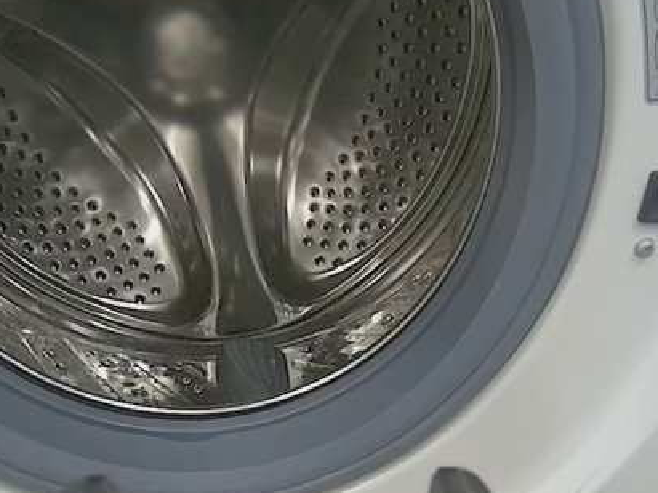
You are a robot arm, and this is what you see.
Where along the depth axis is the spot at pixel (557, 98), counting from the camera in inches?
I'd say 13.1 inches.
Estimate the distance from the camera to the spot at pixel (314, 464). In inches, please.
Roughly 14.9 inches from the viewpoint.
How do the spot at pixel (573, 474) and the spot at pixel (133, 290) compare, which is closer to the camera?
I'd say the spot at pixel (573, 474).
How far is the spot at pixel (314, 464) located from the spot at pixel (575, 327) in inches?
That's roughly 5.6 inches.
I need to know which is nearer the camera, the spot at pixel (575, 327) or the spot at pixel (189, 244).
The spot at pixel (575, 327), by the look of it.
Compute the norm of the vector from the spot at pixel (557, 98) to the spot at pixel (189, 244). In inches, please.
17.6 inches or so.
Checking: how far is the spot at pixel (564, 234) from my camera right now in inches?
13.8 inches, roughly.
